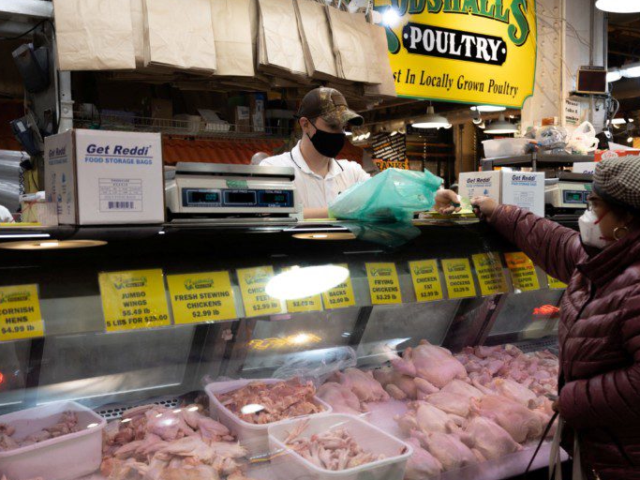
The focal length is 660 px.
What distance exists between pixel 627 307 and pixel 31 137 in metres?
4.61

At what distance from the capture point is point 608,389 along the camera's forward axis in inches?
79.9

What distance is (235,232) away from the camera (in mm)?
2289

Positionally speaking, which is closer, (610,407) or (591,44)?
(610,407)

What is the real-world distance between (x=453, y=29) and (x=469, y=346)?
4.34 metres

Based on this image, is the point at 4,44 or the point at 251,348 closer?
the point at 251,348

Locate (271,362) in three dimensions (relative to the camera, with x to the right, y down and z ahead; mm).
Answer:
(-198, 504, 2711)

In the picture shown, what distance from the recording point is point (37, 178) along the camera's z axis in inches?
218

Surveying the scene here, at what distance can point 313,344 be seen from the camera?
284cm

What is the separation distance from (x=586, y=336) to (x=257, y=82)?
12.9 ft

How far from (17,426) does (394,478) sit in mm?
1236

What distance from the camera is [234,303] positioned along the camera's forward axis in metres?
2.22

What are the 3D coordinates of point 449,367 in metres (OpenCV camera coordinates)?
(0.57, 0.56, 2.89)

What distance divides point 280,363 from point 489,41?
5321 millimetres

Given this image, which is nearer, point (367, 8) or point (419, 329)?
point (419, 329)

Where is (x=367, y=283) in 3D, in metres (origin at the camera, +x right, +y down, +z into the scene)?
(0.18, 0.17, 2.53)

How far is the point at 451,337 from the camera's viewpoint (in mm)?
3253

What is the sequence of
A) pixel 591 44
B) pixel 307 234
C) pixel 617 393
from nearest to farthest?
pixel 617 393
pixel 307 234
pixel 591 44

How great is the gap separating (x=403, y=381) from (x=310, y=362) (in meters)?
0.40

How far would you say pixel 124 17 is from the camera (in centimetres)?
451

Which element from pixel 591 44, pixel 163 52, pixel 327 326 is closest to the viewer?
pixel 327 326

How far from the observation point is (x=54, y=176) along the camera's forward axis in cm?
212

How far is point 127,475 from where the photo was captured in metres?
2.06
